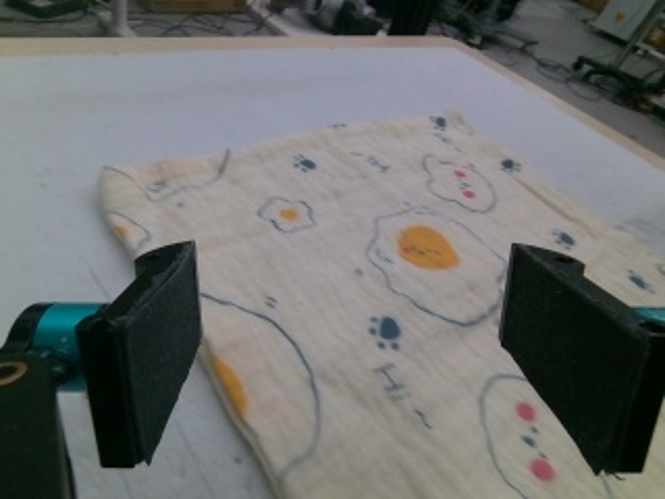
What is the distance between the camera and pixel column 237, row 23?
Answer:
About 2249mm
What is the distance between the camera and pixel column 127, row 28?
Answer:
About 1701mm
What is the distance between the camera and pixel column 437, row 211?
Answer:
About 279mm
What is the distance between the camera and pixel column 356, row 217?
Answer:
About 252mm
